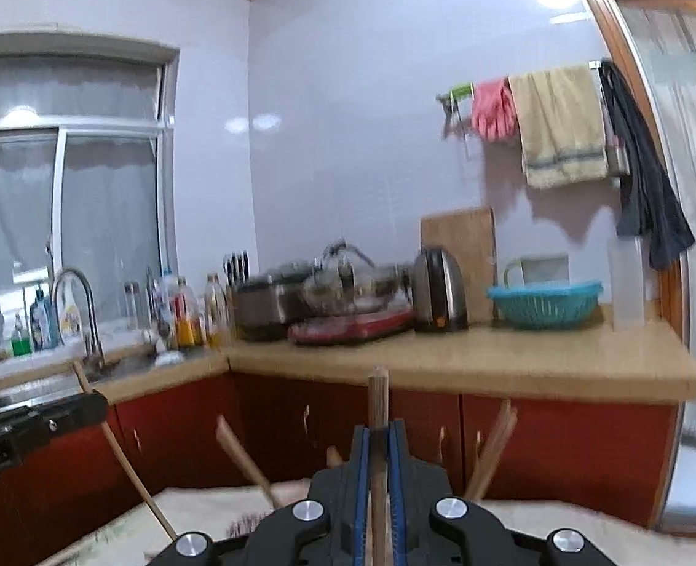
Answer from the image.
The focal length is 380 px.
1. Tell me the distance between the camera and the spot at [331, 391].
0.796 m
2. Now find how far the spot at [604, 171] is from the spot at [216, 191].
1.596 m
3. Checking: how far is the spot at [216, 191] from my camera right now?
1.724 m
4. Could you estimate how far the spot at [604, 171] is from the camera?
0.804 m
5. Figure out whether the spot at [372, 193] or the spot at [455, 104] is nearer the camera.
the spot at [455, 104]
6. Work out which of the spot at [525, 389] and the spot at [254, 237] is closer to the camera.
the spot at [525, 389]
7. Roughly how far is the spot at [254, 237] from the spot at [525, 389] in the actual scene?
1.596 m
